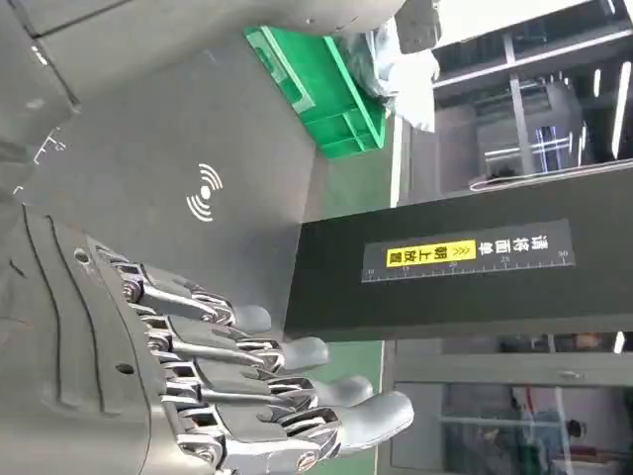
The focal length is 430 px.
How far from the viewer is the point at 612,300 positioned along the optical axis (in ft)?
1.161

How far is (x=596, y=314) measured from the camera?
353mm

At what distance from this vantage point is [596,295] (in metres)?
0.361

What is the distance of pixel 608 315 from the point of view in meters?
0.350

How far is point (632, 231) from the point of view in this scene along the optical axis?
376mm

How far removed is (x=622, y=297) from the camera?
1.154 ft

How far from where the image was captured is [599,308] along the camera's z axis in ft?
1.164
